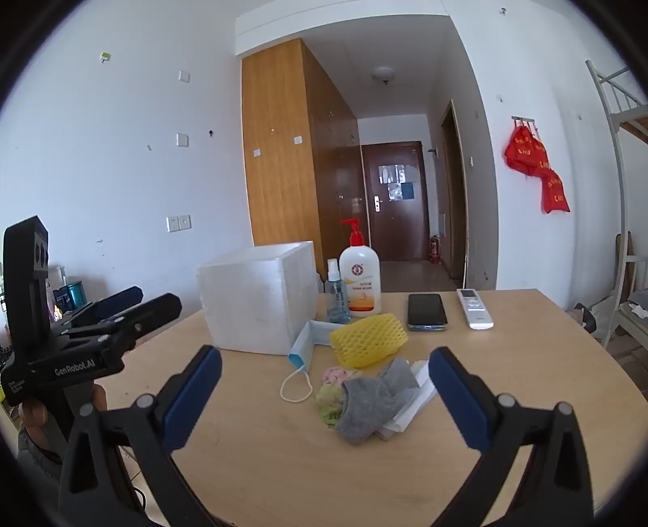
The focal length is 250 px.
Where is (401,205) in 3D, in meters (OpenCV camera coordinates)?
(1.293, -1.175, 3.904)

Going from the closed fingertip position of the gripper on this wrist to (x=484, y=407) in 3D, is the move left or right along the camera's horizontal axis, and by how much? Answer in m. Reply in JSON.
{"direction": "right", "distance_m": 0.051}

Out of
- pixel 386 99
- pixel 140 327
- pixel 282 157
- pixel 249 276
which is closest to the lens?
pixel 140 327

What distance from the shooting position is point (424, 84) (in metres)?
2.241

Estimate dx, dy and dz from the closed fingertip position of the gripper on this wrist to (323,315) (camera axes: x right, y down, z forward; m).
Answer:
(-0.004, 0.051, 0.412)

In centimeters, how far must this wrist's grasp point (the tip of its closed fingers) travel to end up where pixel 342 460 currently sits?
15.5

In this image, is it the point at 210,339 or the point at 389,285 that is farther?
the point at 389,285

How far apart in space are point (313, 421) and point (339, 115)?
305.3 centimetres

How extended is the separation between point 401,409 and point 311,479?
0.115 meters

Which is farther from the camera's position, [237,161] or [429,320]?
[237,161]

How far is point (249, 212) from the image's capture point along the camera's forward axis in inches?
76.14

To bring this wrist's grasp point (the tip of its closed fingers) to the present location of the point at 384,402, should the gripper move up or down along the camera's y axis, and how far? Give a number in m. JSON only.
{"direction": "down", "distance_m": 0.094}

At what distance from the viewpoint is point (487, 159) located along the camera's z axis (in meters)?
1.319

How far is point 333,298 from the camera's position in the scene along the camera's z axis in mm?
482

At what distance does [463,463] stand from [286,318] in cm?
30.9

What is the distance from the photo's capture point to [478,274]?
6.069ft

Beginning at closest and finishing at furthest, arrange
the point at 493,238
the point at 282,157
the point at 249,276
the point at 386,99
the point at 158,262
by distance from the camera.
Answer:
the point at 249,276 → the point at 158,262 → the point at 493,238 → the point at 282,157 → the point at 386,99

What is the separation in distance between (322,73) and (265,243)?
1.859 m

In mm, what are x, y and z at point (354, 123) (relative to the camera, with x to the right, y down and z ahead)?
(491, -2476, 3457)

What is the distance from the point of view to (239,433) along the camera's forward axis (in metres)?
0.230

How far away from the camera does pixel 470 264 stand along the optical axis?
6.773 ft

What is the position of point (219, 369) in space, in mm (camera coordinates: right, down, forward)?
(-44, 39, 93)

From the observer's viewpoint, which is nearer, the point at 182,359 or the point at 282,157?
the point at 182,359

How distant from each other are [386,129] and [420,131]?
58.0cm

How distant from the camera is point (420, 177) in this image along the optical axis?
366.9cm

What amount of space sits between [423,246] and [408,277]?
108.4 cm

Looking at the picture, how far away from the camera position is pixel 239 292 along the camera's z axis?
1.236 ft
